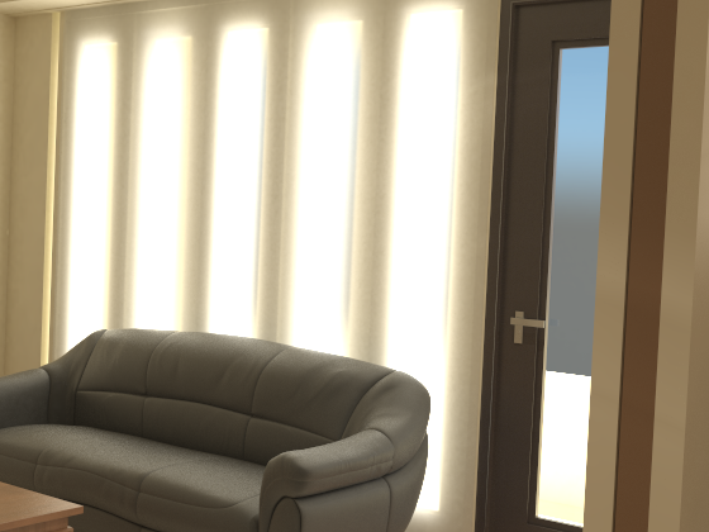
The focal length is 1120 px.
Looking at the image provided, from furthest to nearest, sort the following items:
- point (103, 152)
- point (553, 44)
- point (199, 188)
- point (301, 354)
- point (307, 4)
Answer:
point (103, 152) → point (199, 188) → point (307, 4) → point (301, 354) → point (553, 44)

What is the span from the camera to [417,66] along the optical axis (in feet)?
15.9

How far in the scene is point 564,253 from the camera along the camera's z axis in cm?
450

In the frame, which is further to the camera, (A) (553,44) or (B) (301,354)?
(B) (301,354)

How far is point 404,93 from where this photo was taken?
4887 mm

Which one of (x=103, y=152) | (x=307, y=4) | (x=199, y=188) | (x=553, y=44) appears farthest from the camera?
(x=103, y=152)

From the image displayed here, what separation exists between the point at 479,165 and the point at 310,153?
918 millimetres

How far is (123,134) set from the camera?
6.03 metres

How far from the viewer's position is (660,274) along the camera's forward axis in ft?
3.89

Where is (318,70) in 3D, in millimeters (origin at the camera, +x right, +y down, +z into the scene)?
(-166, -903, 5189)

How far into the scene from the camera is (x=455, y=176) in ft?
15.5

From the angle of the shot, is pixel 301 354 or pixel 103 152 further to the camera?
pixel 103 152

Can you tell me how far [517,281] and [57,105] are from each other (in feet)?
10.2

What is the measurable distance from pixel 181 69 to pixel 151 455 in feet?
6.84

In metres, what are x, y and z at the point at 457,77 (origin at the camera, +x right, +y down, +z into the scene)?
(0.43, -0.79, 4.72)

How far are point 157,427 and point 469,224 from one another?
1.74 meters

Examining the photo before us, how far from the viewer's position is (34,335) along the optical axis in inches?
257

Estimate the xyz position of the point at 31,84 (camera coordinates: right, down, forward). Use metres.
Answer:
(-1.88, -1.06, 6.55)

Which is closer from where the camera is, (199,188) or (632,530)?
(632,530)

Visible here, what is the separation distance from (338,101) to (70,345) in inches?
89.3

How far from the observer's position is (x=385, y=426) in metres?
4.39

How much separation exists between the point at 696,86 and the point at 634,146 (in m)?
0.09

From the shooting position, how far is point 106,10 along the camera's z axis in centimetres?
611
